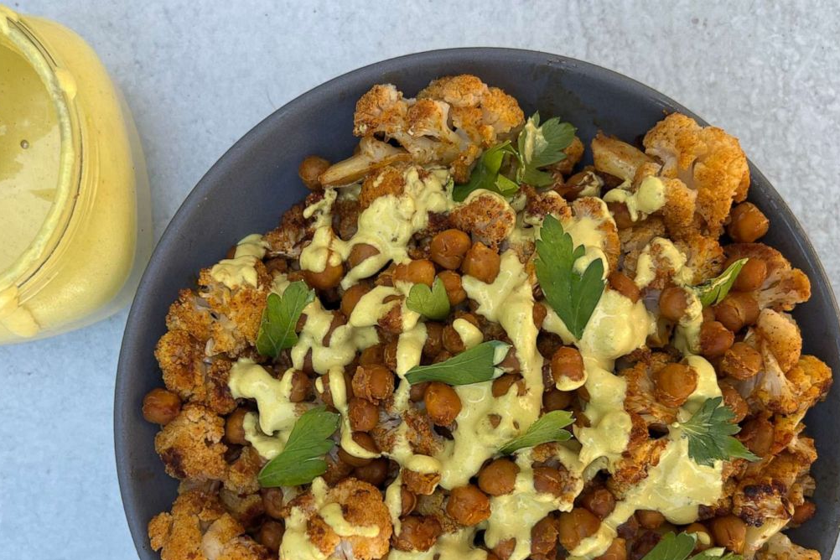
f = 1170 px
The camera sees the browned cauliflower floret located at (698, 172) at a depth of 32.7cm.
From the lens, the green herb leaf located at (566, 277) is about 31.1cm away.
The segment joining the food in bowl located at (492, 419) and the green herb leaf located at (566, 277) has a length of 4.3cm.
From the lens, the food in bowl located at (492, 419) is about 31.7cm away.
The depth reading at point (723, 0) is 40.2cm.
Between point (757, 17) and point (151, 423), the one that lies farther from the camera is point (757, 17).
